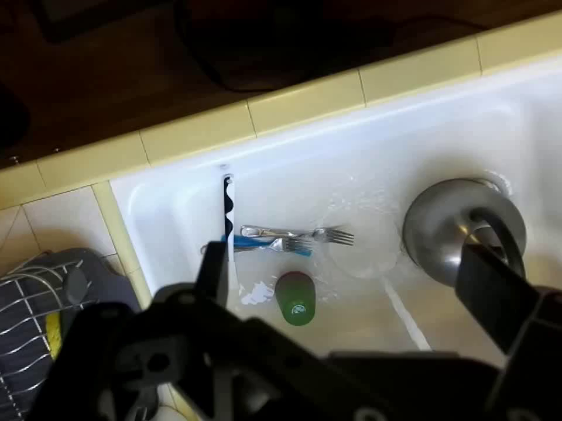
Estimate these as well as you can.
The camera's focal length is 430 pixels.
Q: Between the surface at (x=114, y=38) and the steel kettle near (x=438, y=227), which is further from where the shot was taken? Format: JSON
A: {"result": "surface at (x=114, y=38)"}
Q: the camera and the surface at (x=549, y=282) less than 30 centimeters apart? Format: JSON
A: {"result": false}
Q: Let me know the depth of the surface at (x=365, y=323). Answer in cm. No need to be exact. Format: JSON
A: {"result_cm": 87}
